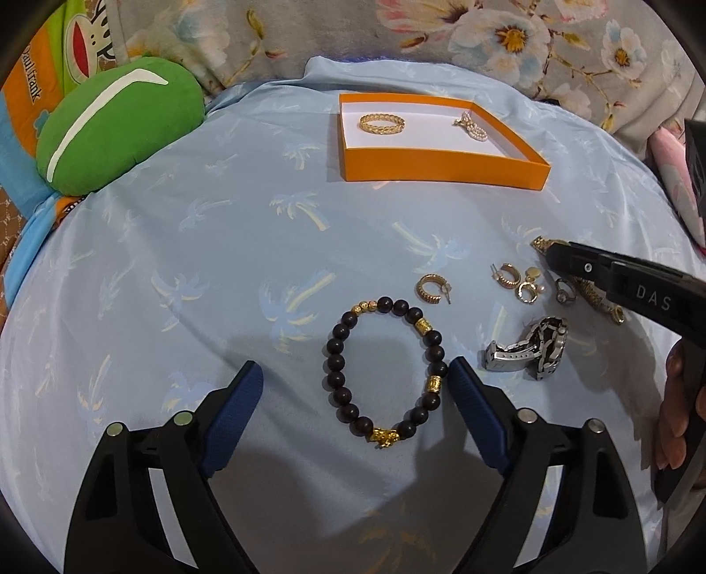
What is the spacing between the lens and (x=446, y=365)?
0.119 metres

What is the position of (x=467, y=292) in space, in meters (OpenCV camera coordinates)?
(0.066, 0.004, 0.146)

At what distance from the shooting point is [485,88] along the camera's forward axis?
336 mm

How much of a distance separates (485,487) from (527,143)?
1.043 feet

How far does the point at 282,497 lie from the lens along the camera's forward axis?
0.084 m

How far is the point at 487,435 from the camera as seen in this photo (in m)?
0.070

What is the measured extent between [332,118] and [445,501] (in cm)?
39.9

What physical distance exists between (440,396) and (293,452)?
69 millimetres

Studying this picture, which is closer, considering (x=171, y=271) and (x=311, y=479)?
(x=311, y=479)

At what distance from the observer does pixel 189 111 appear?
34.3 centimetres

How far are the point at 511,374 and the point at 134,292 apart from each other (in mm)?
240

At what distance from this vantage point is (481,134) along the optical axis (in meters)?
0.288

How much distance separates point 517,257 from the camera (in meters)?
0.164

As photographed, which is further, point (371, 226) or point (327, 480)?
point (371, 226)

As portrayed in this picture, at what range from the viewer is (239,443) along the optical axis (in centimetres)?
9.7

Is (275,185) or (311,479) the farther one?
(275,185)

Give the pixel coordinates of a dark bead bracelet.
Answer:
(383, 368)

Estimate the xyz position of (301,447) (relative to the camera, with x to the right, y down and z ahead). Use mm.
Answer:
(-22, 68, 98)
